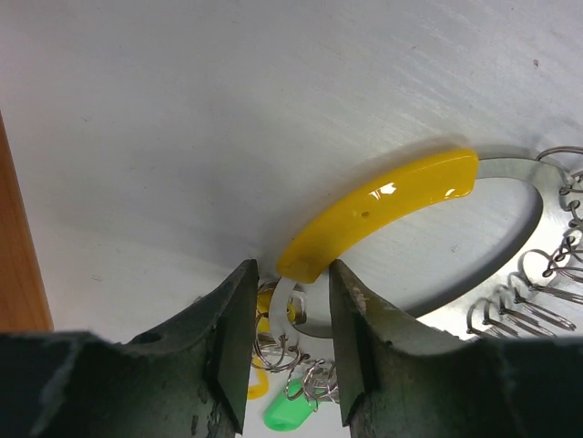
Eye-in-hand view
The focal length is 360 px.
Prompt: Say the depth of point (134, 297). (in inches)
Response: about 6.4 inches

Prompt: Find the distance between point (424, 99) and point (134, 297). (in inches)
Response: about 5.7 inches

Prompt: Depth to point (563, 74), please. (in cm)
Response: about 10.8 centimeters

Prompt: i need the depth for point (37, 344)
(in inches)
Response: about 1.3 inches

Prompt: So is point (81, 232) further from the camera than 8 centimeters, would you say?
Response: yes

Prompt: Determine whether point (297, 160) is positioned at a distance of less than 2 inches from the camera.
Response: no

